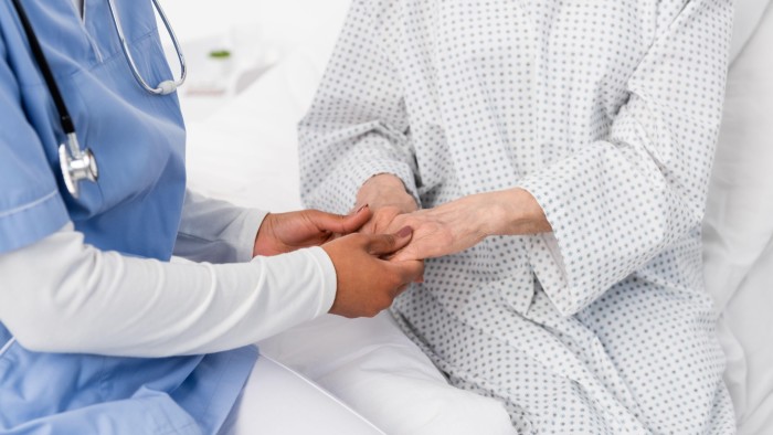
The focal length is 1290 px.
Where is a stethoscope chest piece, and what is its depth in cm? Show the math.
Pixel: (76, 166)
Endpoints: (71, 136), (78, 195)
Size in pixels = sqrt((78 - 71)^2 + (195 - 136)^2) = 59 px
Physical size: about 7.2 cm
Distance = focal length * physical size / size in pixels = 1290 * 7.2 / 59 = 157.4 cm
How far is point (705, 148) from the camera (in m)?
2.015
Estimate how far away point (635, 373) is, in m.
2.033
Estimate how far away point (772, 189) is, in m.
2.298
